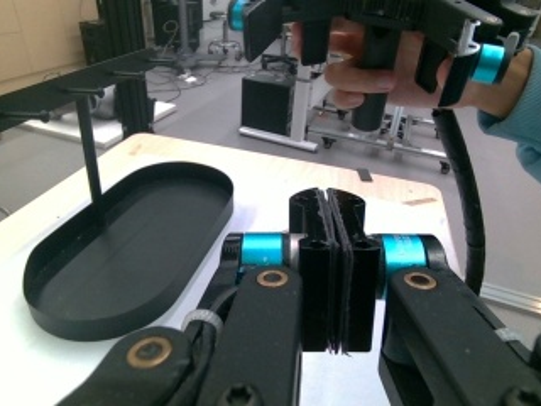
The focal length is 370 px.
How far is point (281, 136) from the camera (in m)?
2.32
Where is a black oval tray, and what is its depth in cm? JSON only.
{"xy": [109, 273], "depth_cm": 39.6}
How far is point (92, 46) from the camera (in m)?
2.81
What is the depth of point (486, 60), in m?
0.15
